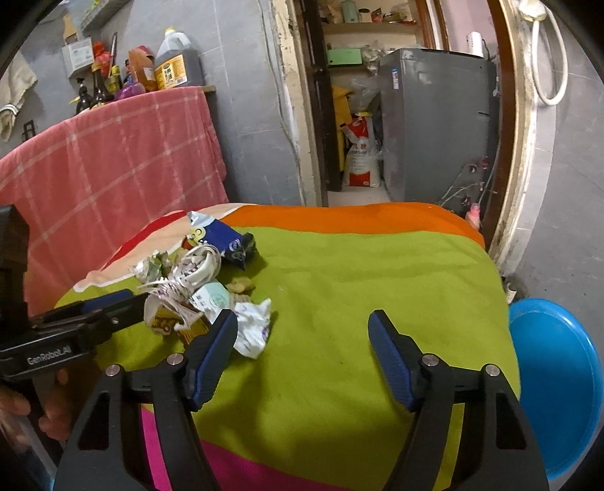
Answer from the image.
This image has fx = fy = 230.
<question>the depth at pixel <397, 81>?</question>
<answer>71.6 centimetres</answer>
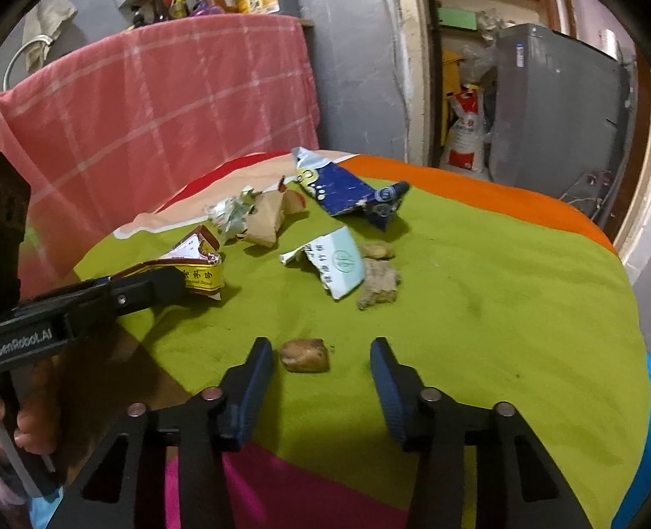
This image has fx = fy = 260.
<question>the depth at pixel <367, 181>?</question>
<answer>22.3 centimetres</answer>
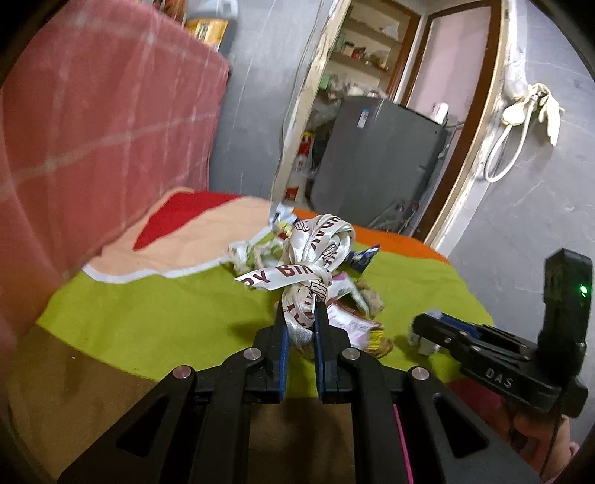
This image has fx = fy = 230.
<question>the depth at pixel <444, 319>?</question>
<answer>16.1 centimetres</answer>
